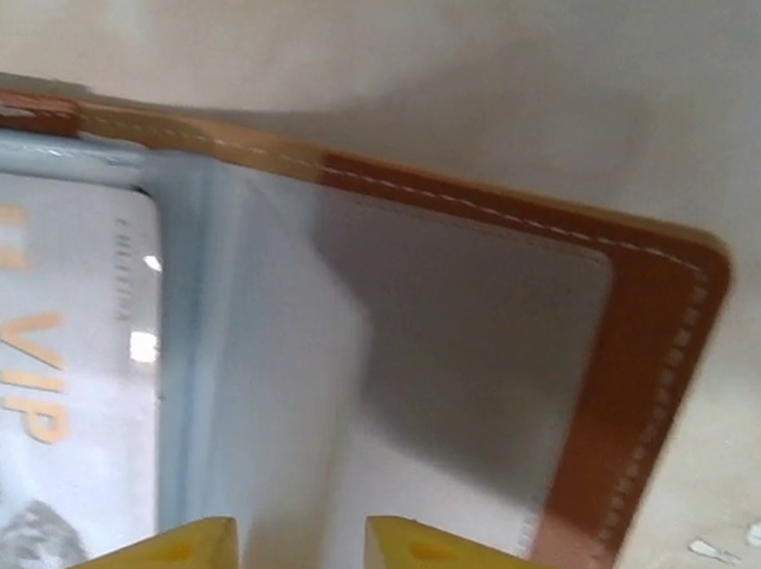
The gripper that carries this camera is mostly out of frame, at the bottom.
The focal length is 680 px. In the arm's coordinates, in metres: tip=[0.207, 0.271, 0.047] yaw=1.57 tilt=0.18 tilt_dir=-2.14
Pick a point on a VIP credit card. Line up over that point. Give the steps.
VIP credit card: at (5, 375)
Spot straight below the gripper: (321, 455)
Offset right in the picture: about -0.058 m
Offset up in the picture: about 0.010 m
Picture right, in the arm's axes = (cos(yaw), sin(yaw)) = (cos(1.57), sin(1.57)) = (0.001, 1.000)
Picture up, in the arm's axes = (-sin(yaw), cos(yaw)) = (-1.000, 0.001)
Move = offset right * picture right + offset up * picture up = -0.058 * (0.001, 1.000) + 0.010 * (-1.000, 0.001) = (-0.010, -0.058) m
Goal = tip + move = (0.207, 0.271) + (-0.010, -0.058) = (0.197, 0.213) m
Length of the move = sqrt((-0.010)^2 + (-0.058)^2) = 0.059 m
Lined up before the move (within 0.02 m)? 0.059 >= 0.02, so no
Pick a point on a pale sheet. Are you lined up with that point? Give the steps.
Pale sheet: at (264, 390)
Spot straight below the gripper: (321, 455)
Offset right in the picture: about -0.010 m
Offset up in the picture: about 0.010 m
Picture right, in the arm's axes = (cos(yaw), sin(yaw)) = (cos(1.57), sin(1.57)) = (0.001, 1.000)
Picture up, in the arm's axes = (-sin(yaw), cos(yaw)) = (-1.000, 0.001)
Move = offset right * picture right + offset up * picture up = -0.010 * (0.001, 1.000) + 0.010 * (-1.000, 0.001) = (-0.010, -0.010) m
Goal = tip + move = (0.207, 0.271) + (-0.010, -0.010) = (0.197, 0.261) m
Length of the move = sqrt((-0.010)^2 + (-0.010)^2) = 0.014 m
Lined up (within 0.02 m)? 0.014 < 0.02, so yes
